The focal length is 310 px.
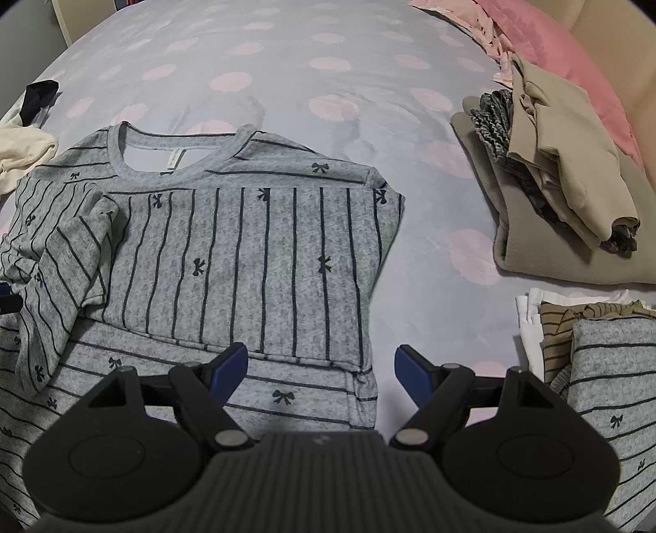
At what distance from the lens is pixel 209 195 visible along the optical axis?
0.986 ft

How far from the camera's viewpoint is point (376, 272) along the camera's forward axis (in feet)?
0.916

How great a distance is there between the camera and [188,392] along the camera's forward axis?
7.4cm

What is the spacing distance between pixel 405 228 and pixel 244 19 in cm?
70.7

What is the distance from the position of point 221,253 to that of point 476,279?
0.261 m

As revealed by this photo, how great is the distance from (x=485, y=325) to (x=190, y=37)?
2.670 feet

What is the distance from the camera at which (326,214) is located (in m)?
0.303

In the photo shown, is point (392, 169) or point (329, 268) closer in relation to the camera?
point (329, 268)

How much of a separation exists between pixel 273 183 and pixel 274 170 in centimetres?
1.6

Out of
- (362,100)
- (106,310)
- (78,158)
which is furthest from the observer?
(362,100)

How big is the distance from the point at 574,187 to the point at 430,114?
25.4cm

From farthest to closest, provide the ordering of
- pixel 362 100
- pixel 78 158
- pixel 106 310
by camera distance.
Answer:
pixel 362 100 > pixel 78 158 > pixel 106 310

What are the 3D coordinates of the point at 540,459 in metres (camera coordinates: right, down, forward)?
(0.043, 0.037, 0.042)

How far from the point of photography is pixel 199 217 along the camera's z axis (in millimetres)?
290

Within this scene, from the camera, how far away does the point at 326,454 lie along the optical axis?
0.051m

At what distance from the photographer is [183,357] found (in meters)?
0.233

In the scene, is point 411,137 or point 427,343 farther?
point 411,137

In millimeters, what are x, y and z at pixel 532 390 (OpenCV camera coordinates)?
(63, 35, 73)

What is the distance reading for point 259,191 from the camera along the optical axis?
0.306 m

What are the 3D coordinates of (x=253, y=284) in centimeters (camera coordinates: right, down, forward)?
(-6.5, 0.8, 26.5)

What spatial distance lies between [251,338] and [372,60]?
0.531 metres

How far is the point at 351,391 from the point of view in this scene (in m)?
0.237
